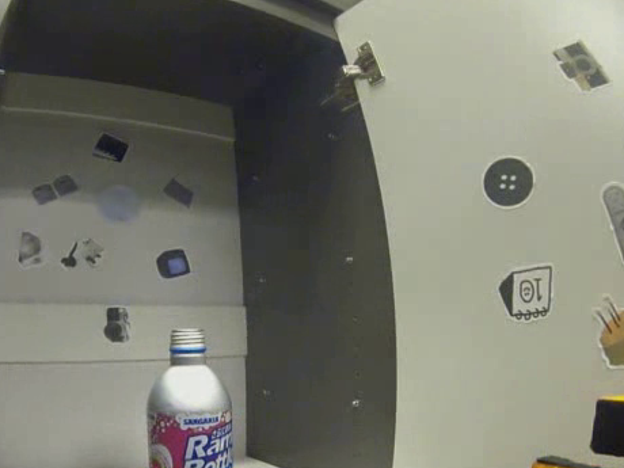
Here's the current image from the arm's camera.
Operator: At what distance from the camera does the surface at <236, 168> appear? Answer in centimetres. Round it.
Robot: Roughly 66 cm.
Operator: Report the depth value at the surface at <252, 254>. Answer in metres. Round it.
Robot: Somewhere near 0.59 m.
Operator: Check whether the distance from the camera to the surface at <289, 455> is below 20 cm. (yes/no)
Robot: no
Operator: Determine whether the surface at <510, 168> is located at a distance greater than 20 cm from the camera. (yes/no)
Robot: yes
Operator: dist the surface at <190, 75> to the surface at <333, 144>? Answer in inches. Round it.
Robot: It's about 10 in.
